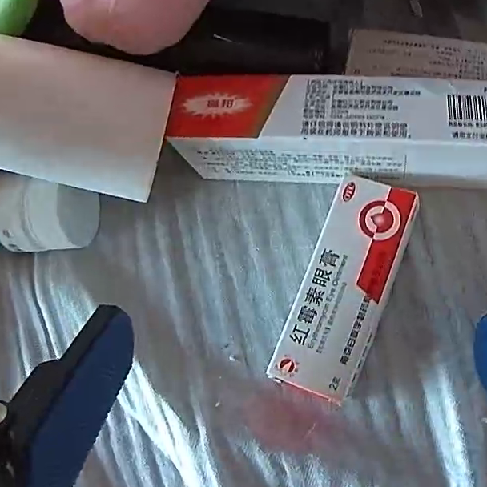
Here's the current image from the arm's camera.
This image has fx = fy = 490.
### To get the small red-and-white ointment box at (345,287) out of the picture by the longest sideways route, do I slide it right or left?
left

### Should a person facing the camera turn left to look at the white roll at (29,110)?
no

